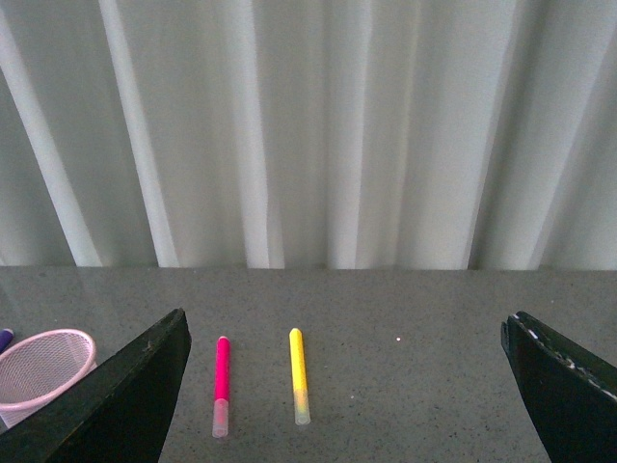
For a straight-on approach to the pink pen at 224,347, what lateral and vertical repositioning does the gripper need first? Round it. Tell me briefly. Roughly 4 in to the left and 11 in down.
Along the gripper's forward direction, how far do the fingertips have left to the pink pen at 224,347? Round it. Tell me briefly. Around 10 in forward.
